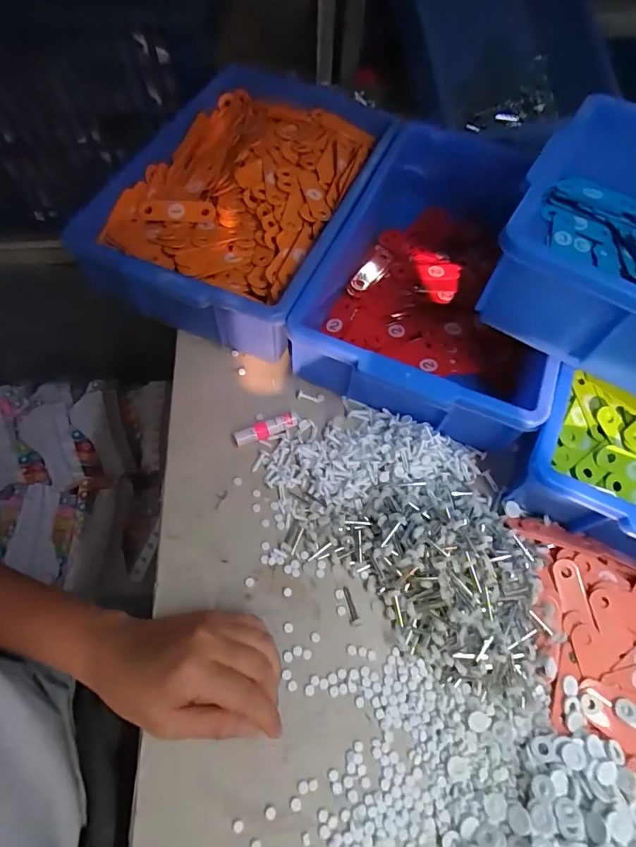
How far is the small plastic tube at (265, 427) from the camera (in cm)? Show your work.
Edge pixels: (233, 439), (298, 420)
Actual size ≈ 7.0 cm
Size in pixels = sqrt((298 - 233)^2 + (439 - 420)^2) = 68 px
Focal length ≈ 450 px
Distance from the camera = focal length * actual size / size in pixels = 450 * 7.0 / 68 = 46.3 cm
